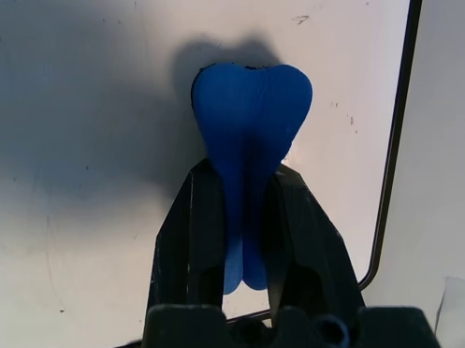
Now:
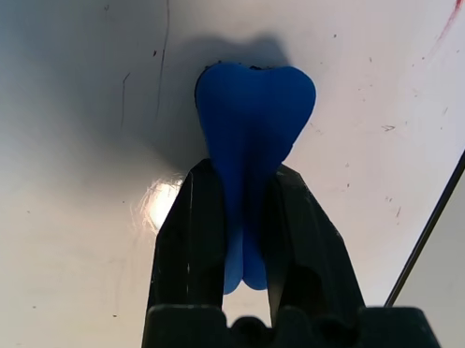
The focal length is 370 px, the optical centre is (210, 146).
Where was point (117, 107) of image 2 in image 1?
out of view
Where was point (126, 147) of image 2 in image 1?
[11, 151]
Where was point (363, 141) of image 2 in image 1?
hidden
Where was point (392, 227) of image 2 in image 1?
[346, 168]
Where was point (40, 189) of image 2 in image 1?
out of view
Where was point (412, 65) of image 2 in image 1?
out of view
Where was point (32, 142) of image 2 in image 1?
out of view
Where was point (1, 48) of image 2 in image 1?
out of view
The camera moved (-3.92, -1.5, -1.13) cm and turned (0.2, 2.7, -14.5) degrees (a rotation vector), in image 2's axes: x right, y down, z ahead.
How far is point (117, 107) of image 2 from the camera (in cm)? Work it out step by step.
Same point in image 1: out of view, so can't triangulate
Estimated depth: about 12.0 cm
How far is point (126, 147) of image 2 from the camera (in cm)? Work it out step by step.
Same point in image 1: (11, 151)
Lens distortion: small
With the camera's turn undone = (11, 151) rotated by (-0.2, -2.7, 14.5) degrees = (-7, 99)
Parallax in x = -7 - 126 = -133 px
Pixels from centre = -7 - 210 = -217 px
Depth = (focal length * move right - pixels from centre * move ahead) / parallax = (370 * (-3.92) - (-217) * (-1.13)) / (-133) = (-1450.4 - 245.21) / (-133) = -1695.61 / (-133) = 12.7 cm
